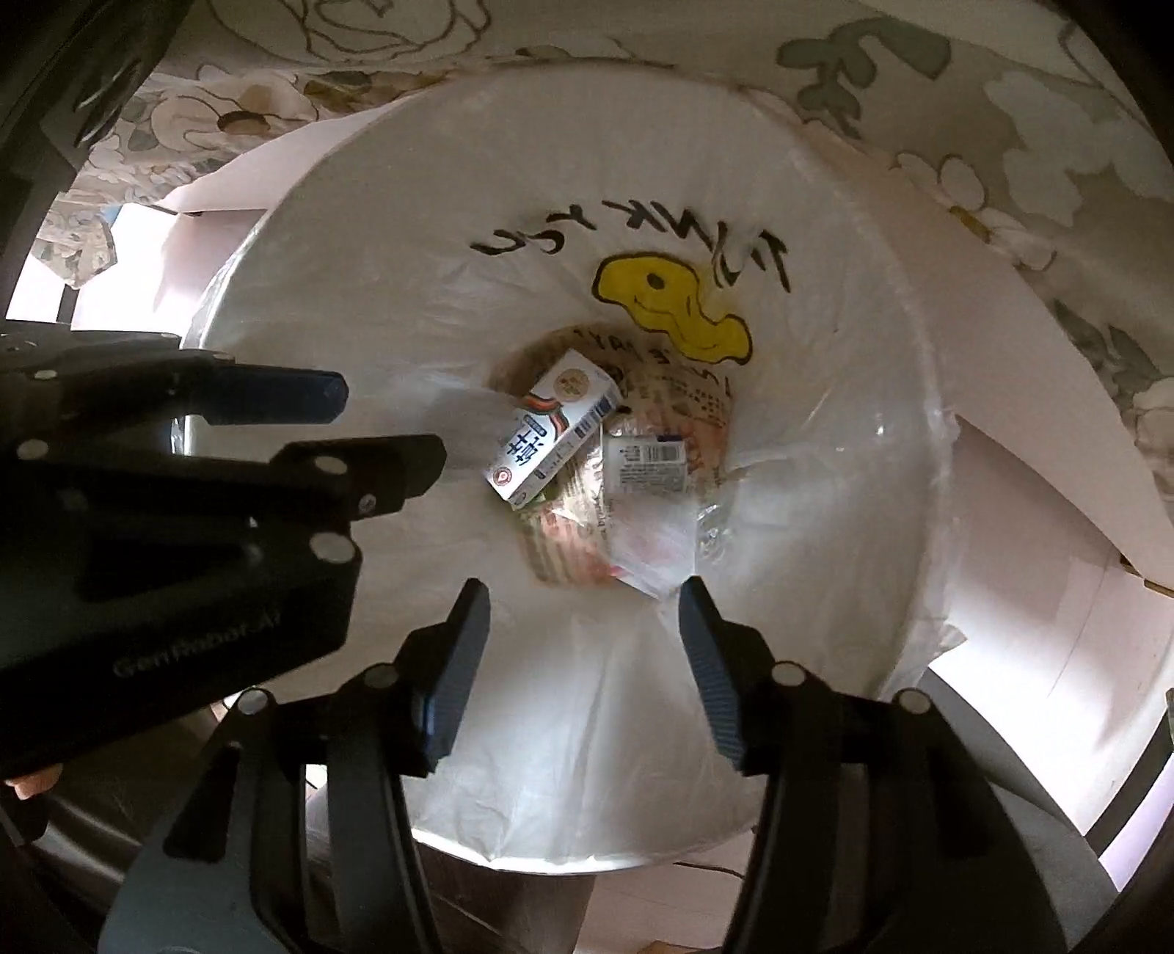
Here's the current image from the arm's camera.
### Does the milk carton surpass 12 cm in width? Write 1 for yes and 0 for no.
0

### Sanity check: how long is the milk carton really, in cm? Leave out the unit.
12.3

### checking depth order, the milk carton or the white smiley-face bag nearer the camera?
white smiley-face bag

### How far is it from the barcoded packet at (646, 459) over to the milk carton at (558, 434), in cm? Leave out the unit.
6.7

